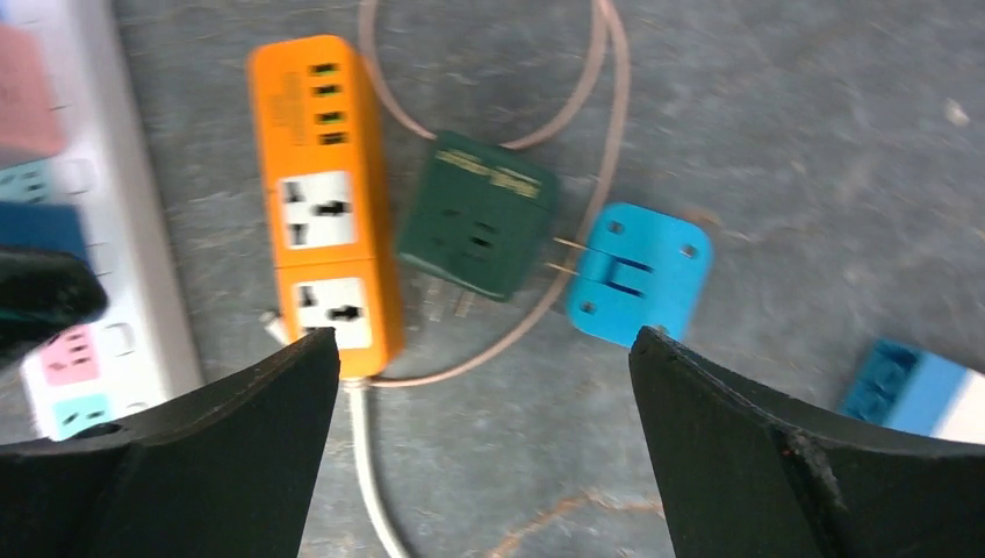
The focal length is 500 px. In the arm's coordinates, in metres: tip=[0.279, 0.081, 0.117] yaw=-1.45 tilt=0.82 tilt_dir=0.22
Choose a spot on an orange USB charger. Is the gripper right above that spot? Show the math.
Orange USB charger: pixel (320, 150)
Going straight down, the gripper lands at: (509, 298)
Offset right in the image ≈ -0.085 m
Offset up in the image ≈ 0.071 m
Image right, in the arm's axes = (cos(yaw), sin(yaw)) = (cos(-1.45), sin(-1.45)) = (0.121, -0.993)
Image up, in the arm's axes = (-sin(yaw), cos(yaw)) = (0.993, 0.121)
Move = offset right * image right + offset up * image up = -0.085 * (0.121, -0.993) + 0.071 * (0.993, 0.121) = (0.060, 0.093) m
New position = tip + move = (0.279, 0.081) + (0.060, 0.093) = (0.339, 0.174) m
Distance to move = sqrt(0.060^2 + 0.093^2) = 0.111 m
Lined up (within 0.02 m)? 0.111 >= 0.02, so no
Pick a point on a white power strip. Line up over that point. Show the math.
White power strip: pixel (135, 371)
Going straight down, the gripper lands at: (509, 298)
Offset right in the image ≈ -0.189 m
Offset up in the image ≈ -0.037 m
Image right, in the arm's axes = (cos(yaw), sin(yaw)) = (cos(-1.45), sin(-1.45)) = (0.121, -0.993)
Image up, in the arm's axes = (-sin(yaw), cos(yaw)) = (0.993, 0.121)
Move = offset right * image right + offset up * image up = -0.189 * (0.121, -0.993) + (-0.037) * (0.993, 0.121) = (-0.060, 0.183) m
New position = tip + move = (0.279, 0.081) + (-0.060, 0.183) = (0.219, 0.264) m
Distance to move = sqrt((-0.060)^2 + 0.183^2) = 0.193 m
Lined up to begin with (within 0.02 m)? 0.193 >= 0.02, so no
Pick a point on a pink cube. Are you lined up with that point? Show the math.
Pink cube: pixel (31, 140)
Going straight down, the gripper lands at: (509, 298)
Offset right in the image ≈ -0.219 m
Offset up in the image ≈ 0.077 m
Image right, in the arm's axes = (cos(yaw), sin(yaw)) = (cos(-1.45), sin(-1.45)) = (0.121, -0.993)
Image up, in the arm's axes = (-sin(yaw), cos(yaw)) = (0.993, 0.121)
Move = offset right * image right + offset up * image up = -0.219 * (0.121, -0.993) + 0.077 * (0.993, 0.121) = (0.050, 0.227) m
New position = tip + move = (0.279, 0.081) + (0.050, 0.227) = (0.329, 0.308) m
Distance to move = sqrt(0.050^2 + 0.227^2) = 0.232 m
Lined up (within 0.02 m)? 0.232 >= 0.02, so no
